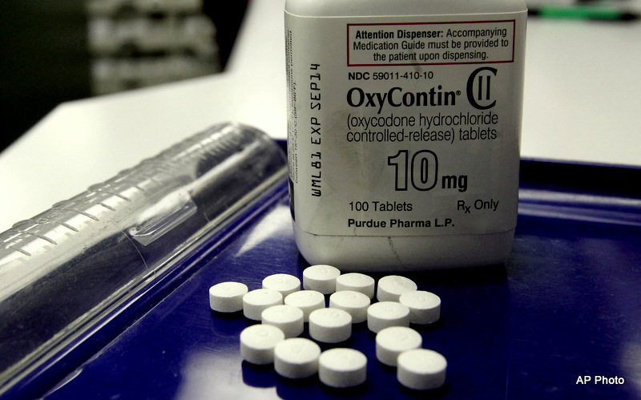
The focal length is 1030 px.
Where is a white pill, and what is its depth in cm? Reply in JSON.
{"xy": [421, 369], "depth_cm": 15.7}
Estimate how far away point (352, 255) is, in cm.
19.3
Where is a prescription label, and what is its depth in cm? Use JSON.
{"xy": [405, 123], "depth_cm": 18.6}
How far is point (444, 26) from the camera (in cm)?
18.2
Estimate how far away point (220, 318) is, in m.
0.180
